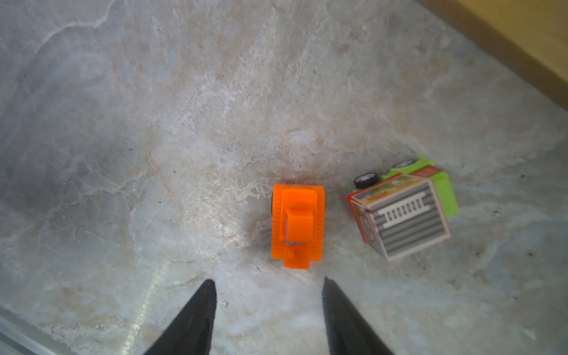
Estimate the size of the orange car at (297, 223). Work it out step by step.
True size ≈ 4.1 cm
Edges: (296, 268), (299, 185)
Size in the image = sqrt((299 - 296)^2 + (268 - 185)^2) = 83 px
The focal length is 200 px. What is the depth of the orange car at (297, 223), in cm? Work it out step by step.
Distance from the camera = focal length * true size / size in the image = 200 * 4.1 / 83 = 9.9 cm
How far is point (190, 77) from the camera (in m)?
0.123
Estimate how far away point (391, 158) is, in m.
0.118
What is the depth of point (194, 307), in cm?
7.5
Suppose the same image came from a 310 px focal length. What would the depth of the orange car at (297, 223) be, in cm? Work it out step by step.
Distance from the camera = focal length * true size / size in the image = 310 * 4.1 / 83 = 15.3 cm
